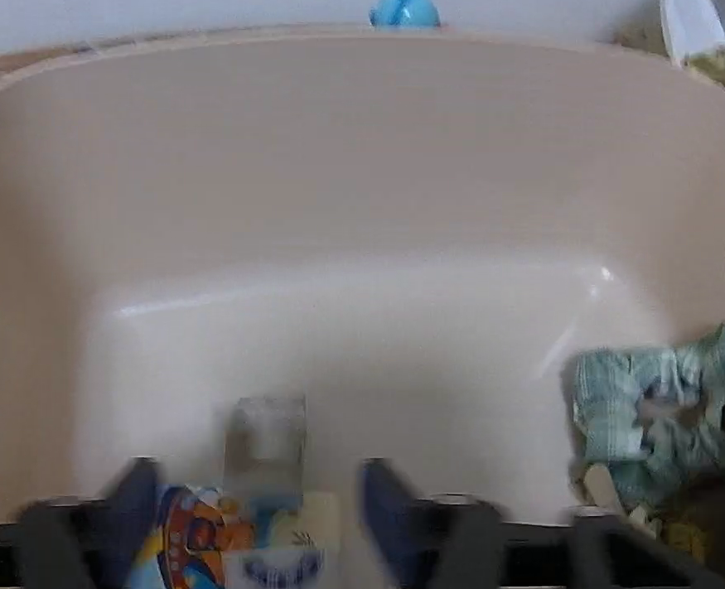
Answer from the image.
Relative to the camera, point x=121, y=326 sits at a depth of twenty-five centimetres.
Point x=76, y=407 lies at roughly twenty-two centimetres from the camera.
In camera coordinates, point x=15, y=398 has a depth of eighteen centimetres.
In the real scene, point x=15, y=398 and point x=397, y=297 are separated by sixteen centimetres, point to point.
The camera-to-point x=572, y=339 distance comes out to twenty-seven centimetres.
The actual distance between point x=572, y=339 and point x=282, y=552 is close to seventeen centimetres.
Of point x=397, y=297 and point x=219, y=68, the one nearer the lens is point x=219, y=68.
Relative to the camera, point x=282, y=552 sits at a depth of seventeen centimetres.
